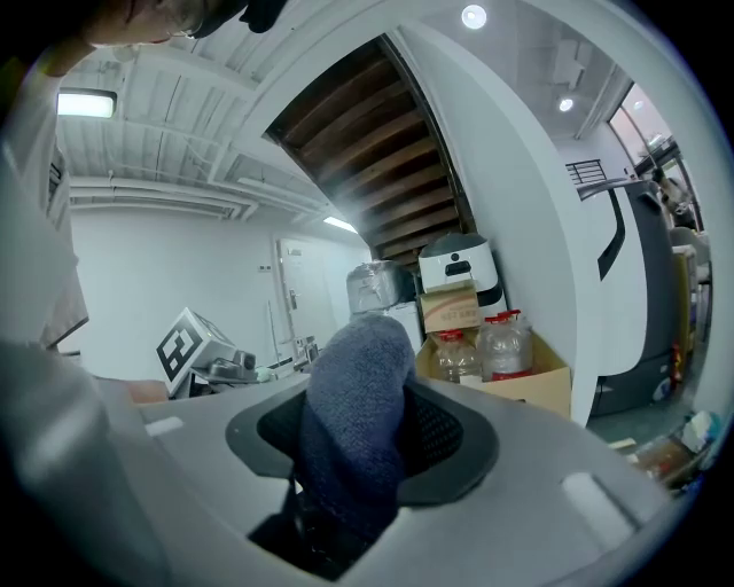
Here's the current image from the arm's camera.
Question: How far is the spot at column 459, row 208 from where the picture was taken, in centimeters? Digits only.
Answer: 162.4

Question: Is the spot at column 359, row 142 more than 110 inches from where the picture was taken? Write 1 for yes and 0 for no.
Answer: 0

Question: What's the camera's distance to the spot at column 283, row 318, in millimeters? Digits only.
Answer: 2447

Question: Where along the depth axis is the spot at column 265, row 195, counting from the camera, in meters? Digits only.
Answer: 1.838

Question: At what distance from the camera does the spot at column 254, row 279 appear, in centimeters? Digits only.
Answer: 218.6

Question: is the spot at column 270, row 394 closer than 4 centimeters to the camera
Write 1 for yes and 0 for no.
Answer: 0

